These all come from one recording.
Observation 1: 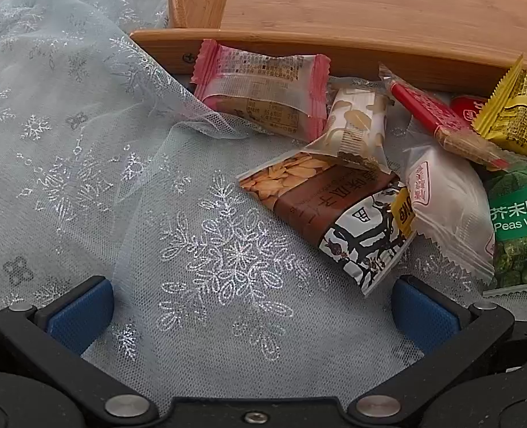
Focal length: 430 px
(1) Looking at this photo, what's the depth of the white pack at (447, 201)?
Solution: 0.141 m
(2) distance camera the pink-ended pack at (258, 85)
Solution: 0.185 m
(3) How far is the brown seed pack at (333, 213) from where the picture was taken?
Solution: 0.153 m
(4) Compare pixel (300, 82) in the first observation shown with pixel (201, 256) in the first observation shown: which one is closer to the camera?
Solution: pixel (201, 256) in the first observation shown
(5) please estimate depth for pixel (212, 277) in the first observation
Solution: 0.150 m
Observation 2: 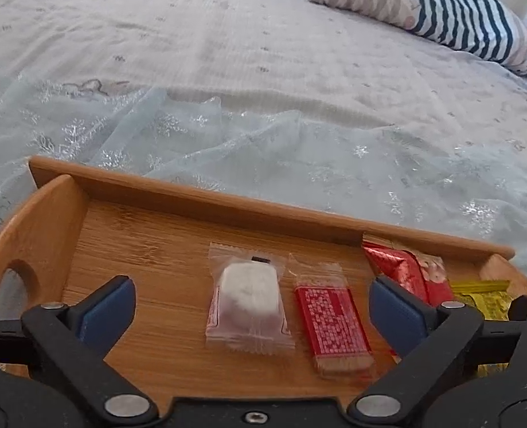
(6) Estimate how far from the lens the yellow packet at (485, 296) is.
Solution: 0.273 m
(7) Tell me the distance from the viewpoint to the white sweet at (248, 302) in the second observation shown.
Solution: 0.212 m
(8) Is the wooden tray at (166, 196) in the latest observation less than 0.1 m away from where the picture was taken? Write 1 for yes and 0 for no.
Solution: 0
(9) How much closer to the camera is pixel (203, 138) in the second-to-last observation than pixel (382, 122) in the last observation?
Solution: 0.265 m
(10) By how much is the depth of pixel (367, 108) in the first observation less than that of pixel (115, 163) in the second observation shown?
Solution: 0.099 m
